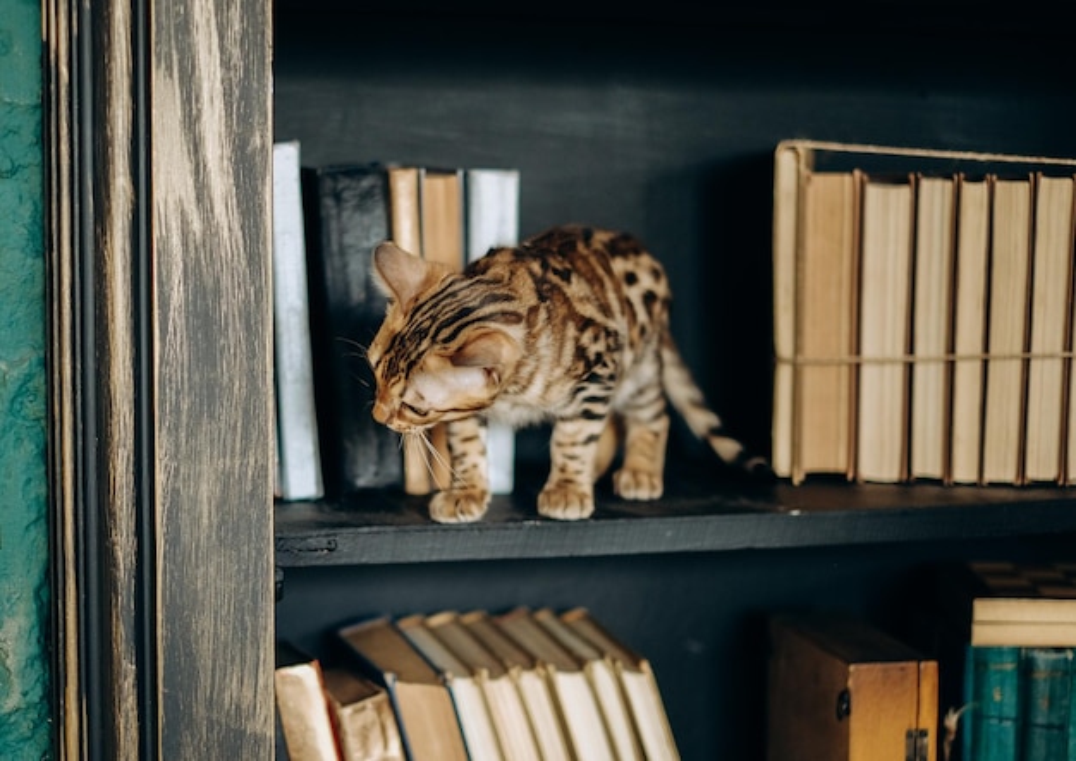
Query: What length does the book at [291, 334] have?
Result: 22.5 centimetres end to end.
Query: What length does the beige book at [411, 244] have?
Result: 20.5 centimetres end to end.
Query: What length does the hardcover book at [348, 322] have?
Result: 20.3 centimetres end to end.
